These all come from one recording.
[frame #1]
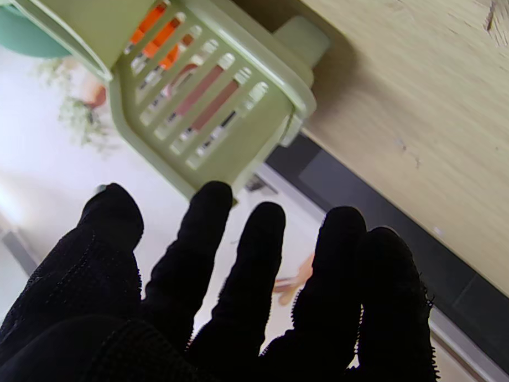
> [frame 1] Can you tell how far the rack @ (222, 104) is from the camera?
Its depth is about 10.8 in.
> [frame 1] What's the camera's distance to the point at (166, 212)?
Roughly 30.4 in from the viewpoint.
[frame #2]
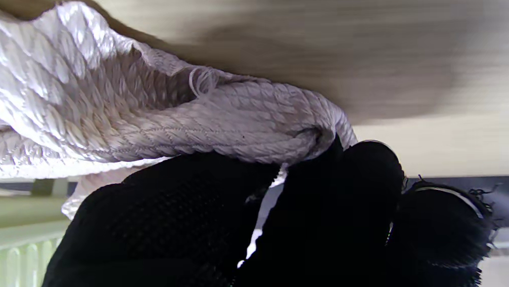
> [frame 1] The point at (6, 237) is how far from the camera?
It's roughly 30.3 in from the lens.
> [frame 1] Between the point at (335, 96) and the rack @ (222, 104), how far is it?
roughly 6.7 in
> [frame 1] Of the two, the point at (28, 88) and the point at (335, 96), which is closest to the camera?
I'd say the point at (335, 96).
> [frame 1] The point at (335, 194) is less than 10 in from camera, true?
No.
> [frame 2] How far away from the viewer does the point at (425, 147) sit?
I'd say 8.5 in.
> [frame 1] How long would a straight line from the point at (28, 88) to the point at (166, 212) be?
Just about 20.7 in.
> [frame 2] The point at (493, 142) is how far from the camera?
That's 7.8 in.
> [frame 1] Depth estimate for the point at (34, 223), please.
Estimated at 30.5 in.
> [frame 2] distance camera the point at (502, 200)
That's 19.4 in.
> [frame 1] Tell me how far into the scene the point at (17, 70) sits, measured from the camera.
Its depth is about 29.8 in.
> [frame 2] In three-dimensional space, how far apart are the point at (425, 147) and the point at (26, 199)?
roughly 12.6 in
